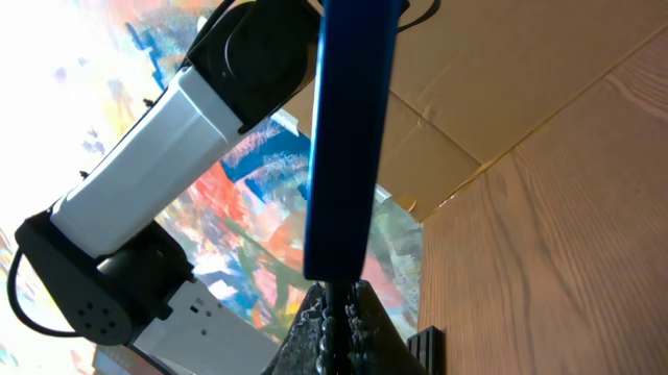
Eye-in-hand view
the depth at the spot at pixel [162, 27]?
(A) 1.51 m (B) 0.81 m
B
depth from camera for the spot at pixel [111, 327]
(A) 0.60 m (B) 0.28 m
B
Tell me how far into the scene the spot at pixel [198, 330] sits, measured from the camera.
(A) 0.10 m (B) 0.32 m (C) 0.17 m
B
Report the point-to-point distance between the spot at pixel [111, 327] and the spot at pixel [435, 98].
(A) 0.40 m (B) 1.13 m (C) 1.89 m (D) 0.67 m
D
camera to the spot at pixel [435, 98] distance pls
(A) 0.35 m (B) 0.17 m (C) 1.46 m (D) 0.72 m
D
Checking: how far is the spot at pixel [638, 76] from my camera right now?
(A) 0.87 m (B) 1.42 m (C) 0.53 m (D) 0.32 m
C
